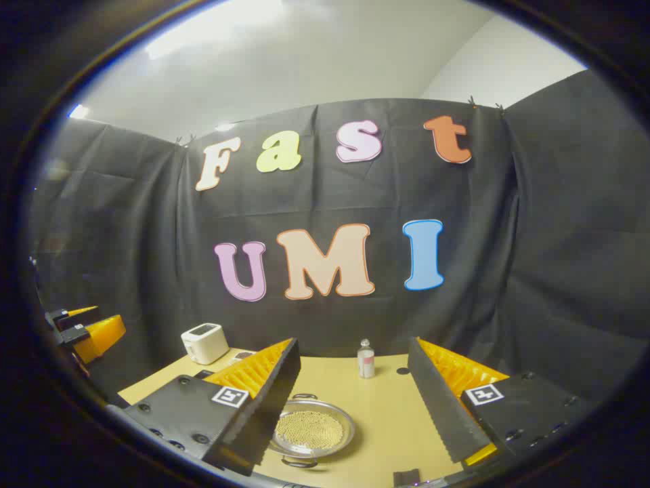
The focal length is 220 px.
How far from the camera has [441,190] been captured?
80.2 cm

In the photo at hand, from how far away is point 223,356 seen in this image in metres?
0.87

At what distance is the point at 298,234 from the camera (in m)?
0.90

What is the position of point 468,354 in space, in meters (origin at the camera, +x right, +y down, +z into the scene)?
(0.697, 0.633, 0.773)

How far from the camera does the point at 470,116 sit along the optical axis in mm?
750

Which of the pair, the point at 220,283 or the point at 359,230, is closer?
the point at 359,230

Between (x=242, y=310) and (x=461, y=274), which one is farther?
(x=242, y=310)

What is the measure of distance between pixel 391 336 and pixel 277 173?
96.3cm

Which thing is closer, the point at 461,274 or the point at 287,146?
the point at 461,274

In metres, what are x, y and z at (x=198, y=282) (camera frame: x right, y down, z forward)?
(-0.683, 0.225, 1.005)

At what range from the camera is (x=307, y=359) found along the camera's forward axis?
2.912ft

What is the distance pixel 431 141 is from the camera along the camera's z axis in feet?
2.62

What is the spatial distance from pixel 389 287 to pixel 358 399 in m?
0.52

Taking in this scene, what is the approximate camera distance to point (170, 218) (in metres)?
1.03

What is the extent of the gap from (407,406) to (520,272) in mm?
780

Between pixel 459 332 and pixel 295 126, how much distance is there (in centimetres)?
135.8

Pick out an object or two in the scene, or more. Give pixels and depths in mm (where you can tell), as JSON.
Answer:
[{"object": "small bottle", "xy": [365, 359], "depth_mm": 677}, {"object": "pot", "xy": [313, 428]}, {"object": "white appliance", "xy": [205, 341], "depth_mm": 792}]

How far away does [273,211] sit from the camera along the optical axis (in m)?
0.92
